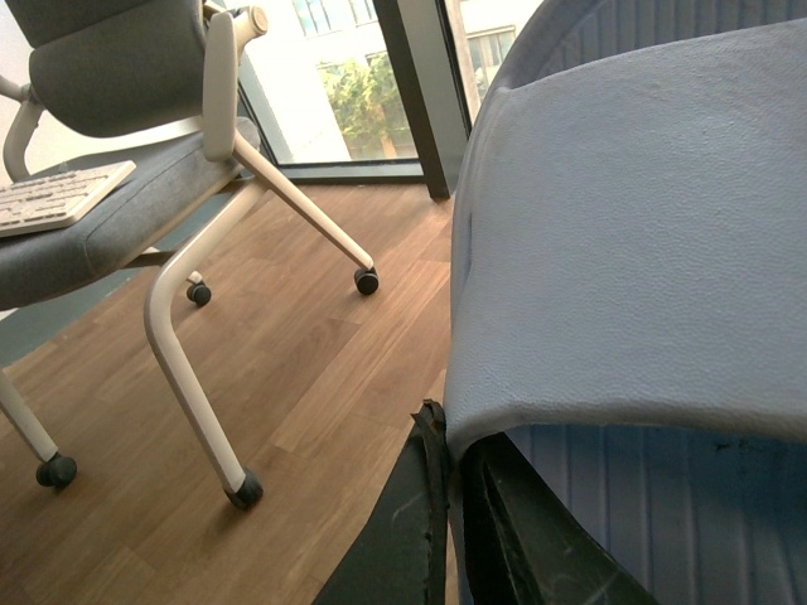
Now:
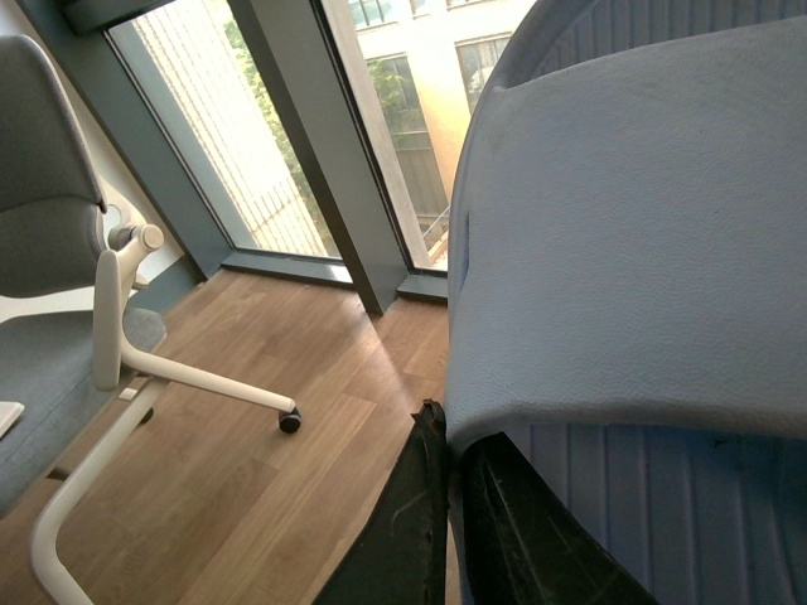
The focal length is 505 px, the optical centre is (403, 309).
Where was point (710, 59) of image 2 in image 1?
moved
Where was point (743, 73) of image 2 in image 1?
moved
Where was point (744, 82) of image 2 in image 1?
moved
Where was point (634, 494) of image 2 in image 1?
moved
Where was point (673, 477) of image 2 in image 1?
moved
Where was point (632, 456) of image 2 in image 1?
moved
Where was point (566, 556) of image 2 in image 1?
on the gripper
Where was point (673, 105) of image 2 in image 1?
moved
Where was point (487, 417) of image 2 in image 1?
on the gripper
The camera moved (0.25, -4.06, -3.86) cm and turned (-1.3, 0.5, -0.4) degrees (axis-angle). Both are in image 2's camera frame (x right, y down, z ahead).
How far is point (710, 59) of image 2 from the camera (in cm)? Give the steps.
Same point in image 1: it moved, so can't triangulate
Depth by eye ≈ 8.4 cm
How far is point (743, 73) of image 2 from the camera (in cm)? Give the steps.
Same point in image 1: it moved, so can't triangulate
Depth by eye ≈ 8.0 cm
